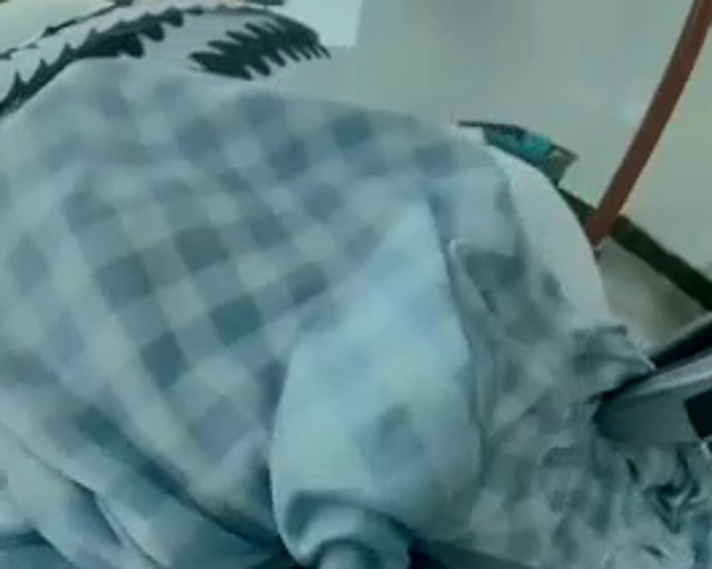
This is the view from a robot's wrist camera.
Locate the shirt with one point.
(268, 322)
